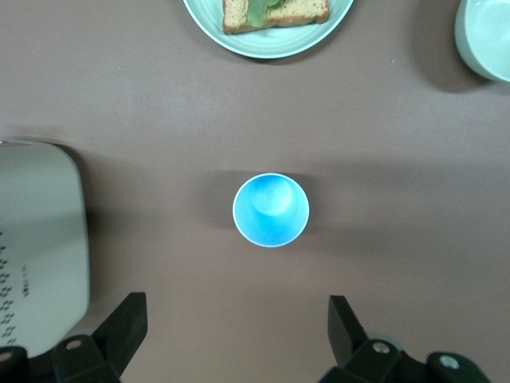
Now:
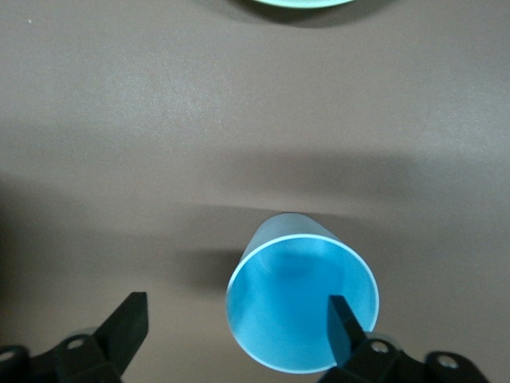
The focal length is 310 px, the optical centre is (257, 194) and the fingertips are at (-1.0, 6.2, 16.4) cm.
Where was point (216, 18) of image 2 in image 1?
[224, 62]
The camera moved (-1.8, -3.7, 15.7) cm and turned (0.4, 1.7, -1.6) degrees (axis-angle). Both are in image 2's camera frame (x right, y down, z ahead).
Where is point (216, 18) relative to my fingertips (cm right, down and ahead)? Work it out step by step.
Same point in image 1: (224, 62)
Lens distortion: small
With the camera's turn undone = (224, 62) rotated by (-0.4, -1.7, 1.6) degrees = (218, 63)
Parallax in y = 63 - 18 = 45 px
Pixels from centre = 63 - 194 = -131 px
Depth = (focal length × move down - pixels from centre × move ahead) / parallax = (310 × (-3.7) - (-131) × 15.7) / 45 = (-1147 - (-2056.7)) / 45 = 909.7 / 45 = 20.2 cm
Right of the camera = (x - centre x) × depth / focal length = (216 - 257) × 20.2 / 310 = -2.7 cm
Down from the camera = (y - centre y) × depth / focal length = (18 - 194) × 20.2 / 310 = -11.5 cm
Offset = (right, down, depth) - fingertips = (-2.7, -11.5, 20.2) - (-1.0, 6.2, 16.4) = (-1.7, -17.7, 3.8) cm
Would closing now pinch that exact spot? no
